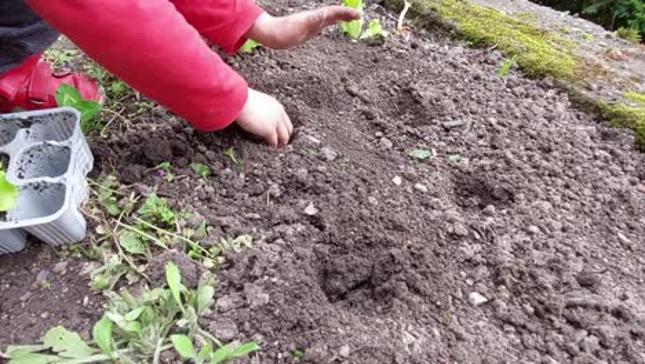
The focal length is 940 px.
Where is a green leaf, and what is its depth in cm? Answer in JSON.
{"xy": [66, 344], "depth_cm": 65.3}
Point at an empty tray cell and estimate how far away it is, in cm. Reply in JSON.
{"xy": [37, 200], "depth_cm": 72.9}
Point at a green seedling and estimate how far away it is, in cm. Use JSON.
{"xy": [80, 105], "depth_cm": 81.9}
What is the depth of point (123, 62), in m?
0.726
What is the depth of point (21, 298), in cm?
70.0
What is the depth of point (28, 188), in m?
0.722
